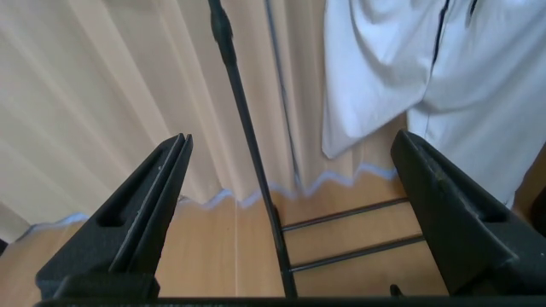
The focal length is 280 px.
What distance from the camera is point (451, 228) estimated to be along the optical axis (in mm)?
111

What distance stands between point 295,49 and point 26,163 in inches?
39.23

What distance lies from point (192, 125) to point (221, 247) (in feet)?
1.570

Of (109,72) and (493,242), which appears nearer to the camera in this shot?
(493,242)

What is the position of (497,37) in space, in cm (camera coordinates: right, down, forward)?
(35.2, -17.9, 42.8)

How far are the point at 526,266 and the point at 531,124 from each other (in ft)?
1.856

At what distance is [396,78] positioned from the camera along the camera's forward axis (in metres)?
0.605

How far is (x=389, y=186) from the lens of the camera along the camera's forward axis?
1.114 m

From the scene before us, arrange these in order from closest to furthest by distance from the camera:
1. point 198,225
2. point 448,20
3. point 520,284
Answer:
point 520,284 < point 448,20 < point 198,225

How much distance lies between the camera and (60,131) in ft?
2.882

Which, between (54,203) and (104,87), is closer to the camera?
(104,87)

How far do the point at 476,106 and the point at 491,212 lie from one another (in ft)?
1.863

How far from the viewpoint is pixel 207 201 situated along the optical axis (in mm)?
1203

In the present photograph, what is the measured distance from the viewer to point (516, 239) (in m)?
0.093

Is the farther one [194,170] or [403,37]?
[194,170]

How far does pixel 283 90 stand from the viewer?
2.765ft

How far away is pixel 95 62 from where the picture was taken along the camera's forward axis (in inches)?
30.14

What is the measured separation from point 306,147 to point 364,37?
475 millimetres

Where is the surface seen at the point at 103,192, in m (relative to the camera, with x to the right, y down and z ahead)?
(-0.664, 0.158, 1.112)

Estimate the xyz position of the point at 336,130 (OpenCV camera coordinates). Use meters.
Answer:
(0.198, -0.065, 0.827)

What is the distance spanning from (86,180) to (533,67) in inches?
50.89

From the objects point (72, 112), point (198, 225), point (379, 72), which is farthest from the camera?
point (198, 225)

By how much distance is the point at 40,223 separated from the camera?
49.68 inches
